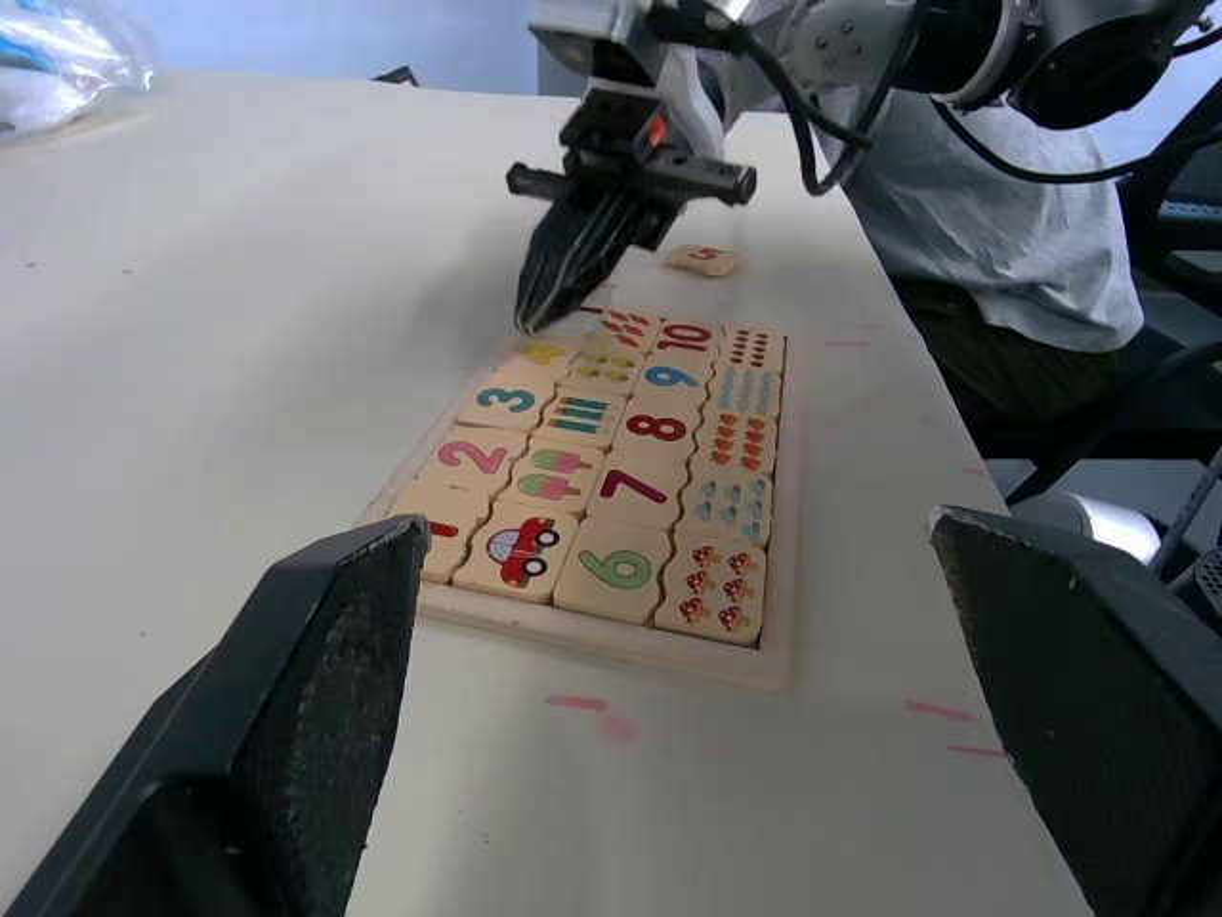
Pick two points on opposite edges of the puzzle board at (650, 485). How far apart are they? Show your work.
True size ≈ 12.8 cm
Edge pixels: (424, 437), (795, 516)
Apparent size = √((795 − 424)² + (516 − 437)²) = 379 px
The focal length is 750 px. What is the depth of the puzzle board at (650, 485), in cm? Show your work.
Distance = focal length × true size ÷ apparent size = 750 × 12.8 ÷ 379 = 25.3 cm
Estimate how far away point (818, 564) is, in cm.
22.3
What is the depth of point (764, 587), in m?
0.21
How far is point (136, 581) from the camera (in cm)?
20.0
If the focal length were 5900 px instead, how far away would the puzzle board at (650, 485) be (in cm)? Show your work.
Distance = focal length × true size ÷ apparent size = 5900 × 12.8 ÷ 379 = 199.3 cm
